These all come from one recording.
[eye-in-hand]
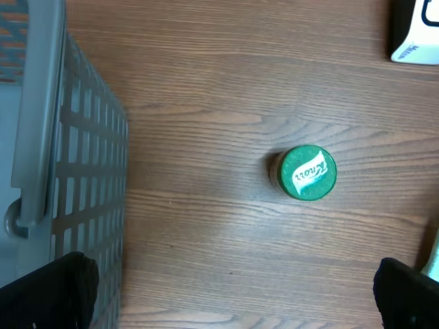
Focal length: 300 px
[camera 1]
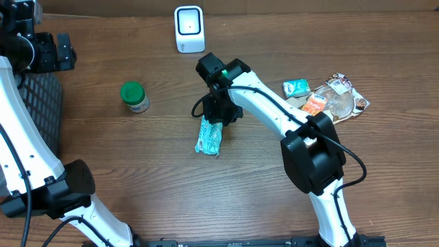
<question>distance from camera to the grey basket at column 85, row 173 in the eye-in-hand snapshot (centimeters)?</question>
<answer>23.4</answer>
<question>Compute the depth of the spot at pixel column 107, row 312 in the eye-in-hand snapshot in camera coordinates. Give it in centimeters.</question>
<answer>32.3</answer>
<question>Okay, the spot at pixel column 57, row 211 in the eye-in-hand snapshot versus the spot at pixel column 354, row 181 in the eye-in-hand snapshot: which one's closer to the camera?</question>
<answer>spot at pixel column 57, row 211 in the eye-in-hand snapshot</answer>
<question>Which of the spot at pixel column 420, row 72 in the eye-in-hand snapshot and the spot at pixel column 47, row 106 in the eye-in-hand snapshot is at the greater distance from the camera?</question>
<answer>spot at pixel column 420, row 72 in the eye-in-hand snapshot</answer>
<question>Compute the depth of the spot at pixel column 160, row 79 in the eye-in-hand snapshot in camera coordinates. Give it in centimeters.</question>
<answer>42.9</answer>
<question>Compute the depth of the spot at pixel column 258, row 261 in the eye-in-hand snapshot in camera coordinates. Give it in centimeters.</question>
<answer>41.7</answer>
